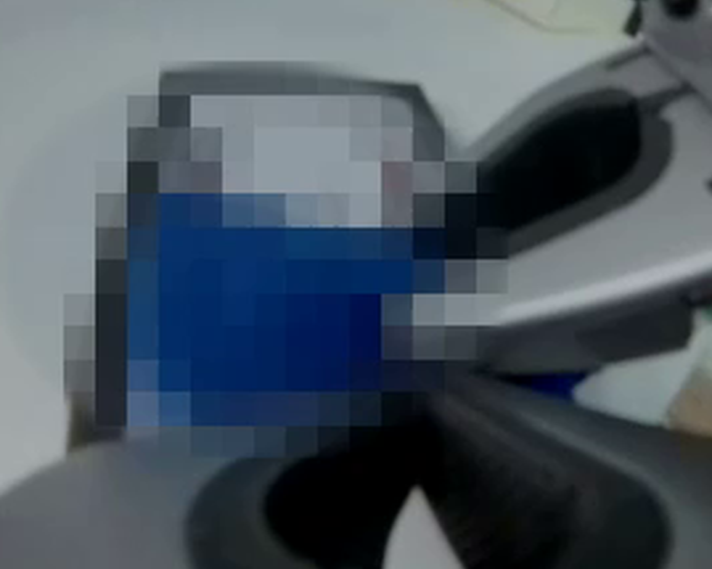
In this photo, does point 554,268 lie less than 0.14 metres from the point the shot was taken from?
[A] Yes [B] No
A
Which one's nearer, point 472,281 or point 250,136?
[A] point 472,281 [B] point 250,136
A
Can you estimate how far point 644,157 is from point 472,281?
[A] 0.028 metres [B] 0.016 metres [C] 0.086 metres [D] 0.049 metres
D
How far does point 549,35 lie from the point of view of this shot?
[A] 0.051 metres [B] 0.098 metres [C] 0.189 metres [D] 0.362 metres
D
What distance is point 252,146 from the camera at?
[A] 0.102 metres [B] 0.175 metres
B
